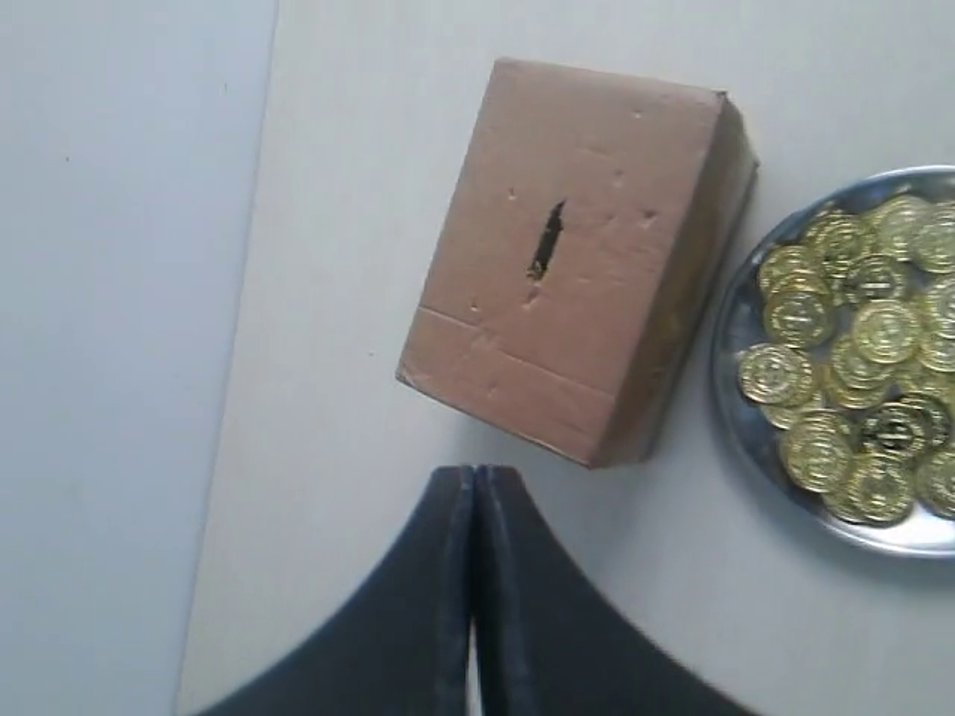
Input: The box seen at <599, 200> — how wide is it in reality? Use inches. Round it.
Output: approximately 6 inches
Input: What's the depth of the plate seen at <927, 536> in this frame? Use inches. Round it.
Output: approximately 15 inches
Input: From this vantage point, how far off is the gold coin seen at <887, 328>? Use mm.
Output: approximately 398 millimetres
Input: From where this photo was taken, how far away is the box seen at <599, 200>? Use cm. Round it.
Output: approximately 38 centimetres
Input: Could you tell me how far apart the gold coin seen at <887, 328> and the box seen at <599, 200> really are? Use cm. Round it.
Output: approximately 17 centimetres
